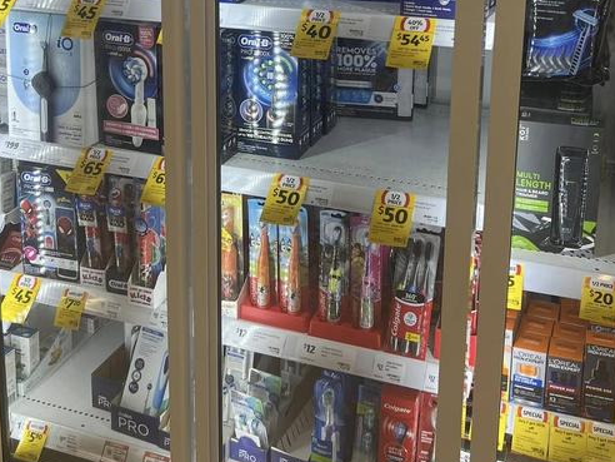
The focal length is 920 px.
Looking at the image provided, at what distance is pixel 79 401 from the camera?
244cm

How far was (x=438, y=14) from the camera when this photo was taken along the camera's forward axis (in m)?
1.80

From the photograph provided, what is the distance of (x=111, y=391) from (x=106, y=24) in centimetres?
93

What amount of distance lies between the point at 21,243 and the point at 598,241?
4.65 ft

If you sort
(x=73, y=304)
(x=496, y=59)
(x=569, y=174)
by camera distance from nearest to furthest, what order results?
(x=496, y=59), (x=569, y=174), (x=73, y=304)

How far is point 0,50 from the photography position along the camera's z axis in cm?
249

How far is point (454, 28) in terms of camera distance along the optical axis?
158 centimetres

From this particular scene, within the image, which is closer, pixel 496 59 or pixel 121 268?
pixel 496 59

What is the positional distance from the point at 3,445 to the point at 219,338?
2.27ft

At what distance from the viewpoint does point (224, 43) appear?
201 cm

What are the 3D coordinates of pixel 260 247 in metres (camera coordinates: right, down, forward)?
(-0.11, 0.04, 2.11)

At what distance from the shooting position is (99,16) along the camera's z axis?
1.91 m

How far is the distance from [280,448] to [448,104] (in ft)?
3.05

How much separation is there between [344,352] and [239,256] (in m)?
0.36

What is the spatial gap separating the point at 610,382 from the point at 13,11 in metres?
1.56

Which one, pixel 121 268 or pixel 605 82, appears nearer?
pixel 605 82

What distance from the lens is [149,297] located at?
212 centimetres

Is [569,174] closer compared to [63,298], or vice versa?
[569,174]

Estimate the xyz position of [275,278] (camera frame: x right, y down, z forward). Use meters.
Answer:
(-0.07, 0.11, 2.12)

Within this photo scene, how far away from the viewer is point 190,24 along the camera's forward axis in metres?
1.73

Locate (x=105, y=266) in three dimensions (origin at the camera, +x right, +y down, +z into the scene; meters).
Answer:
(-0.50, 0.09, 2.28)

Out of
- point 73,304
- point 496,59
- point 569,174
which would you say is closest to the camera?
point 496,59

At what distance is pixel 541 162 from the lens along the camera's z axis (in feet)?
5.97
